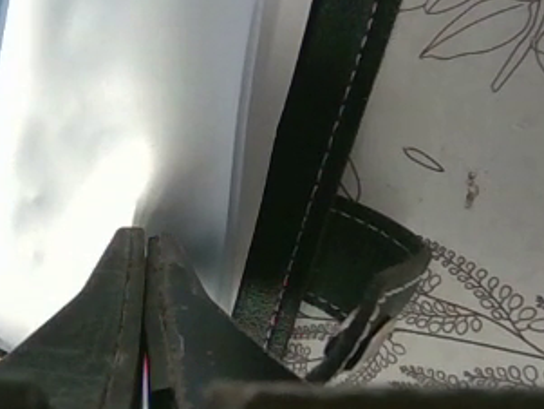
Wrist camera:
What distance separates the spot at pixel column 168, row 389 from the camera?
Around 76 mm.
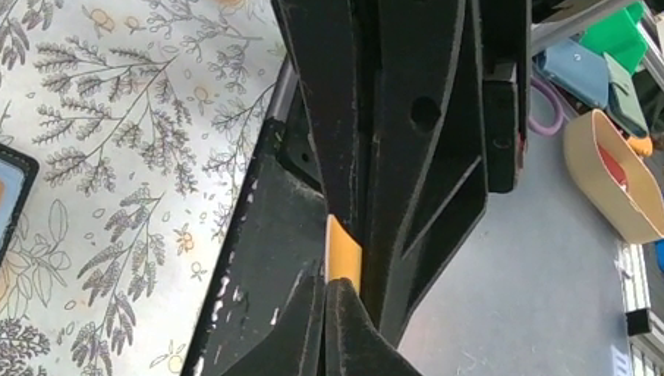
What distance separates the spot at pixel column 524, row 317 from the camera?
Around 548 mm.
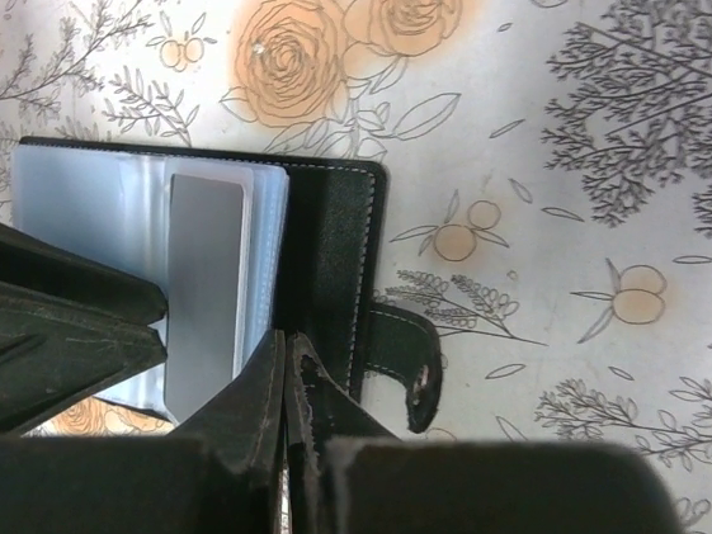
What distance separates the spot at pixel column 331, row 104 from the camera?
Around 169 mm.
